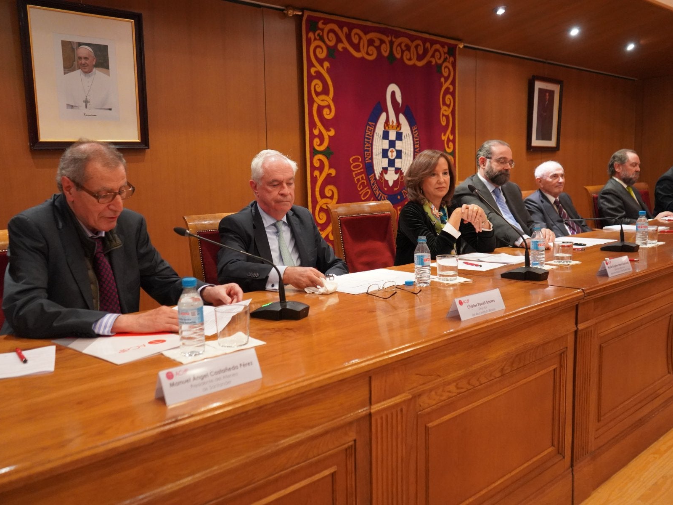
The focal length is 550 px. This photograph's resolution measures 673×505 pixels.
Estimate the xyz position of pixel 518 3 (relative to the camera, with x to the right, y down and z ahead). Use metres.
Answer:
(1.45, -1.98, 4.42)

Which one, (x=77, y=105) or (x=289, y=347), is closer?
(x=289, y=347)

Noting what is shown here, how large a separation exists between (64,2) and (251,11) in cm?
122

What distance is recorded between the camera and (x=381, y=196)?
4.64m

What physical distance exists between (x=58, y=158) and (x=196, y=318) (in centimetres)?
236

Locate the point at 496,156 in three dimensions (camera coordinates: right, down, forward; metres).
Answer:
(0.96, -0.58, 3.32)

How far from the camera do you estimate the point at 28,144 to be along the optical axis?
9.82 feet

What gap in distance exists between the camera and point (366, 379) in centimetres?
118

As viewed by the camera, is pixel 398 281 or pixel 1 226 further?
pixel 1 226

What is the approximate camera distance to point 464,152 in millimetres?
5314

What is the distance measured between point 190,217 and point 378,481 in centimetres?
151

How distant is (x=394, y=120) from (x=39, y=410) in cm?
405

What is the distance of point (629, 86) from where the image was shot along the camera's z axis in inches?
291

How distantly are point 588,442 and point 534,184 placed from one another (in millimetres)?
4684

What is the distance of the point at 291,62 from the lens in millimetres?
4011

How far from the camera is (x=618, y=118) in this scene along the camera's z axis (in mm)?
7279

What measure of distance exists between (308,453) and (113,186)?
3.33 ft

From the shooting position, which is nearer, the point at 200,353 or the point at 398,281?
the point at 200,353

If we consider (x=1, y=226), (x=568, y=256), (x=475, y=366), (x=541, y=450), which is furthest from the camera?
(x=1, y=226)

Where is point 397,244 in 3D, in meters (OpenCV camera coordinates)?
(0.31, -0.04, 2.81)

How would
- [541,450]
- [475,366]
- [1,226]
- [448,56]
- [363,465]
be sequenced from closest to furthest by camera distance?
[363,465] → [475,366] → [541,450] → [1,226] → [448,56]

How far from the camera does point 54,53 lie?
2974 mm

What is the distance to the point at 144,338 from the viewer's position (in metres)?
1.35
